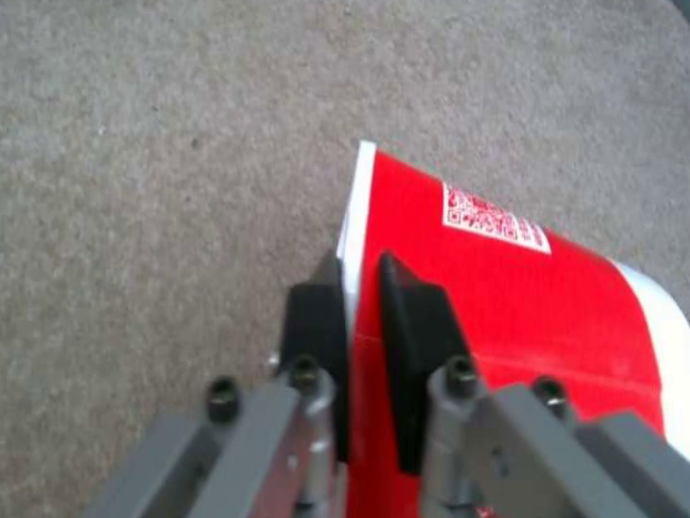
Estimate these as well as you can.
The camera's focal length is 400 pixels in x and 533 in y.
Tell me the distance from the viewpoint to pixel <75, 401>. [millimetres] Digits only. 137
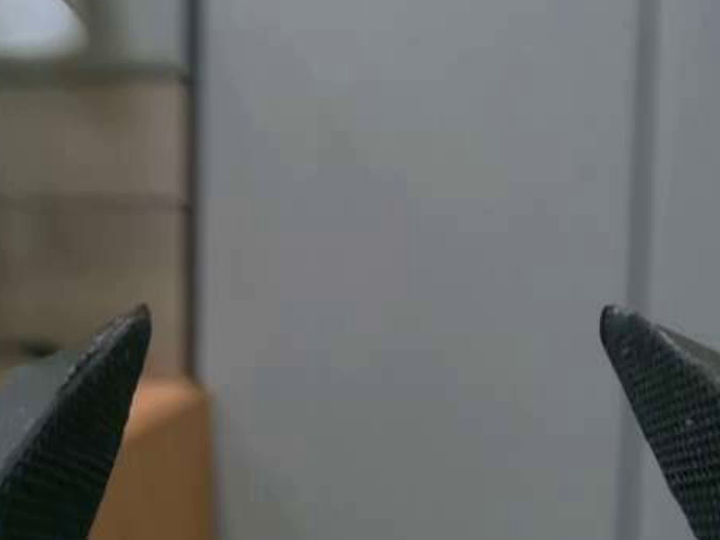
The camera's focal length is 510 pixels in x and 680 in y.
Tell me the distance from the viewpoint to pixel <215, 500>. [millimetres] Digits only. 659
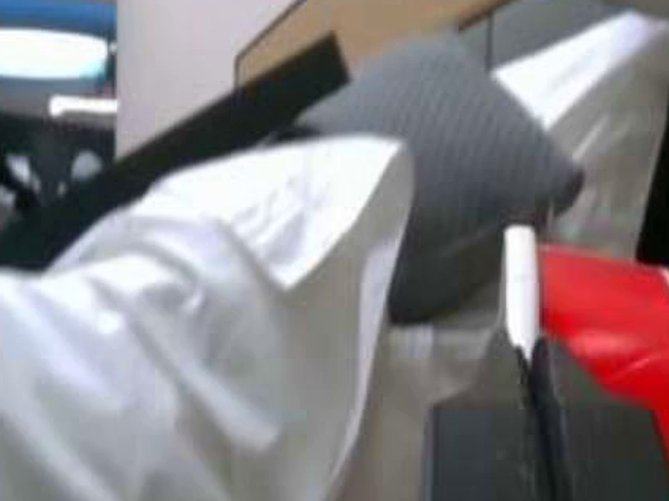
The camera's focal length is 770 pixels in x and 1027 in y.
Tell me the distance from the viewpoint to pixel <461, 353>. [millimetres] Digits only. 623
